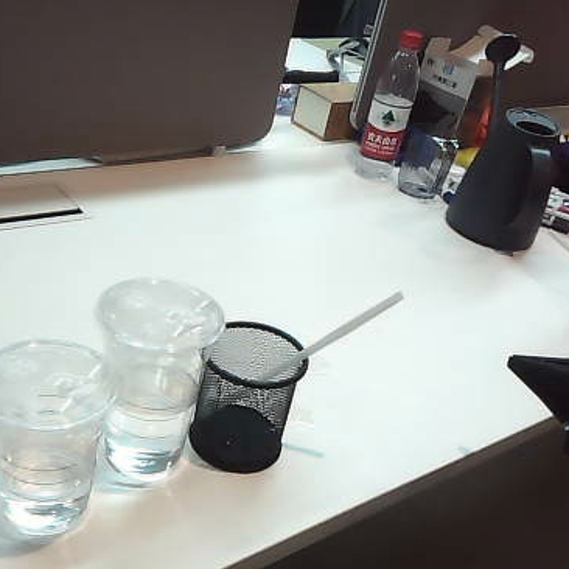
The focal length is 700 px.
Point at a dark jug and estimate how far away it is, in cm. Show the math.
Location: (502, 195)
Endpoints: (475, 161), (548, 198)
Apparent span = sqrt((548 - 475)^2 + (198 - 161)^2) = 82 px
Physical span ≈ 11.8 cm
Depth = focal length * physical span / apparent span = 700 * 11.8 / 82 = 100.7 cm
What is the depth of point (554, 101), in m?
1.64
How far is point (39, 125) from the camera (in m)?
1.00
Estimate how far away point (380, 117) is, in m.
1.18
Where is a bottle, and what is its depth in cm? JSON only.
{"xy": [395, 94], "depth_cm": 117.3}
